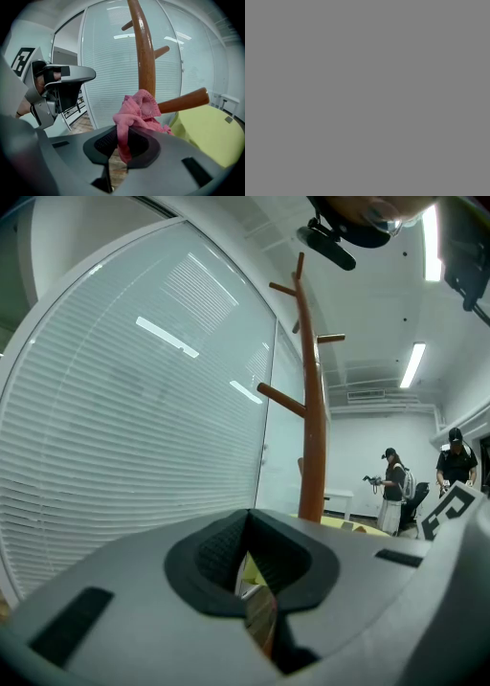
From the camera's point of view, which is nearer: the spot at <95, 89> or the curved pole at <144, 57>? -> The curved pole at <144, 57>.
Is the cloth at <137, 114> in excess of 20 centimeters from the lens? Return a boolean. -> False
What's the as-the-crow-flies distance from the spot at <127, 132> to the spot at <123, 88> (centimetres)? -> 48.1 centimeters.
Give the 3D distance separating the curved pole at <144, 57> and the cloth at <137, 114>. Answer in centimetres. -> 11.6 centimeters.
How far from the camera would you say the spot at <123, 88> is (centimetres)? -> 54.5 centimeters.
